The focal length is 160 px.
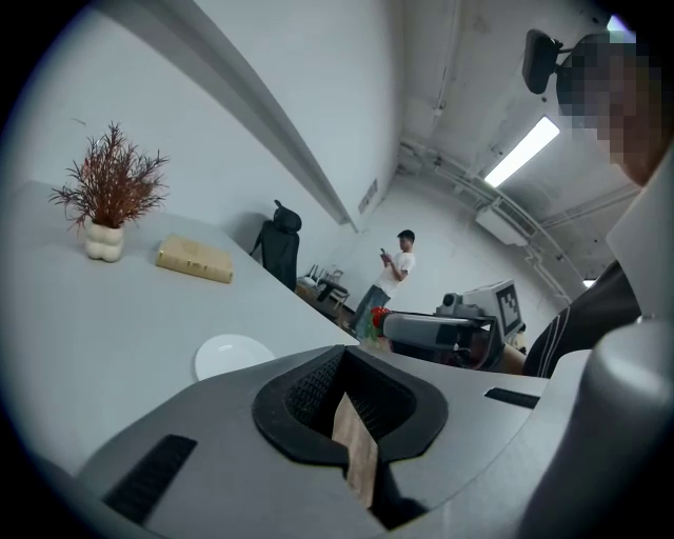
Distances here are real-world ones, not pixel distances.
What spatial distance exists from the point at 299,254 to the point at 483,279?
3.304 metres

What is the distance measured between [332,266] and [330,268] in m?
0.105

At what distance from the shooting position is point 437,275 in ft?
8.772

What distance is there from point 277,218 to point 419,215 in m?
2.731

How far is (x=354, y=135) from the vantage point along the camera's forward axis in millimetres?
1169

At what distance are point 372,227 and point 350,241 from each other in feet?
1.645

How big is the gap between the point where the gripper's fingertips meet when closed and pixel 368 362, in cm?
2.7

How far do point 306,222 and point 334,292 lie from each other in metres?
1.228

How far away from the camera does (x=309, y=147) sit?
887 mm

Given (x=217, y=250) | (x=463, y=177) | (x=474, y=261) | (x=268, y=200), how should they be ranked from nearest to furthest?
(x=217, y=250)
(x=268, y=200)
(x=463, y=177)
(x=474, y=261)

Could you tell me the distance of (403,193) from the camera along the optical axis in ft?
9.309

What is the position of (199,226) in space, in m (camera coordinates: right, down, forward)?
(-0.717, -0.214, 0.644)

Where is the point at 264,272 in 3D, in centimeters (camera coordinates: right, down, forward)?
(-34.3, 1.6, 68.4)

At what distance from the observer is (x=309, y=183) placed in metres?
1.328

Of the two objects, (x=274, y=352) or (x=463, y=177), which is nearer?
(x=274, y=352)

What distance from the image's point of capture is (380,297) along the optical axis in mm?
2061

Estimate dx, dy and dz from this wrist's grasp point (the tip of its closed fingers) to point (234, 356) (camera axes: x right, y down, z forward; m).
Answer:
(-0.201, 0.107, 0.127)

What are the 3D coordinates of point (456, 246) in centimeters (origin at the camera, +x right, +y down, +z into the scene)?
(217.4, -40.9, 258.9)

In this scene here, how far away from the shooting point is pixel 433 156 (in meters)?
1.984

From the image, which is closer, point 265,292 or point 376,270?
point 265,292

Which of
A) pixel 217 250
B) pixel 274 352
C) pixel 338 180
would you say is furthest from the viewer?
pixel 338 180

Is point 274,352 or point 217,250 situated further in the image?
point 217,250

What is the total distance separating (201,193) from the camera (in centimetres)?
63.6

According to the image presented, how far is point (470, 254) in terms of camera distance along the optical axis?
2520 millimetres

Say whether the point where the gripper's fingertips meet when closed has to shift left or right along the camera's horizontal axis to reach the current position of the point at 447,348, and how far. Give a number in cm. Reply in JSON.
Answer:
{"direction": "right", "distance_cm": 9.5}

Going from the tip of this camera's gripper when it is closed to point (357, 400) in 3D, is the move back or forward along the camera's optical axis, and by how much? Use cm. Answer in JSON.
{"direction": "back", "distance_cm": 2.7}

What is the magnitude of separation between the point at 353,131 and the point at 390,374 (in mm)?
1626
